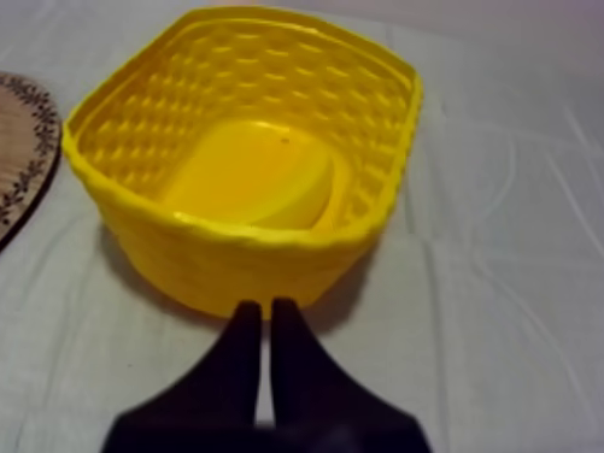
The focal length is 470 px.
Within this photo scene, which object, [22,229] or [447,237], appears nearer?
[22,229]

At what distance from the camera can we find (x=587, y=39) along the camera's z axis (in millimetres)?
570

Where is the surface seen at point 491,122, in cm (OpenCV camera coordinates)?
(20.5, -11.2, 46.9)

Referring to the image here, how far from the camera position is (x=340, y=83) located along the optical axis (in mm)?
361

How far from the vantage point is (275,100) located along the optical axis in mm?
391

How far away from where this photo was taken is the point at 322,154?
1.273 feet

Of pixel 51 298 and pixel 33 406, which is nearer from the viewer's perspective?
pixel 33 406

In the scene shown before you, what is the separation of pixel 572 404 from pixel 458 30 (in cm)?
50.3

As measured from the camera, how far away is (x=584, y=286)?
34.2 cm

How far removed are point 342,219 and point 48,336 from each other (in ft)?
0.716

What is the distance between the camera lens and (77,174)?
215 mm

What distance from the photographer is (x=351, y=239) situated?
0.675 feet

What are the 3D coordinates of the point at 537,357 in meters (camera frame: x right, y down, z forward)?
(0.168, 0.093, 0.295)

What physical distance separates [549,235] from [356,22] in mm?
366

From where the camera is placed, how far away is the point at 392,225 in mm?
354

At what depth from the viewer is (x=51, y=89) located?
40.9cm

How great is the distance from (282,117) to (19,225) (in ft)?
0.770

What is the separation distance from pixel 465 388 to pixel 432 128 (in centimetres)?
26.2

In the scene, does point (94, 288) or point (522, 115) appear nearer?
point (94, 288)

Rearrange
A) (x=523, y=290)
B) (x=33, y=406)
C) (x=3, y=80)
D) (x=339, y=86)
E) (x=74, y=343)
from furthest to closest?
(x=3, y=80) → (x=339, y=86) → (x=523, y=290) → (x=74, y=343) → (x=33, y=406)

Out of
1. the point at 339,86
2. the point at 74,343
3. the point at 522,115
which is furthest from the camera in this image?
the point at 522,115

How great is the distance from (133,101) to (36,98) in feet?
0.561

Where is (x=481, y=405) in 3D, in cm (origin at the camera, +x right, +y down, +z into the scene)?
(11.5, 11.4, 26.8)
